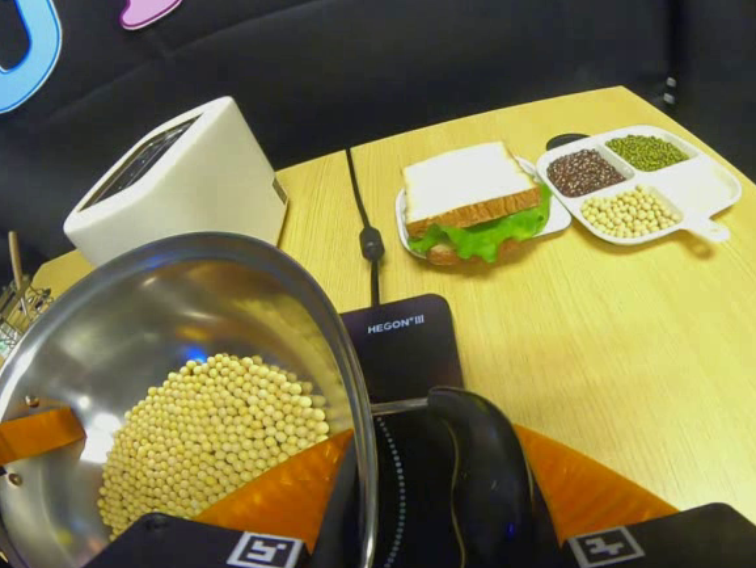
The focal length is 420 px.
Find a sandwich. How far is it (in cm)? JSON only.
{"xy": [476, 203], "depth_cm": 29.0}
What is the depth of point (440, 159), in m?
0.366
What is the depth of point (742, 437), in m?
0.154
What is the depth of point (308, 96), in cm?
60.3
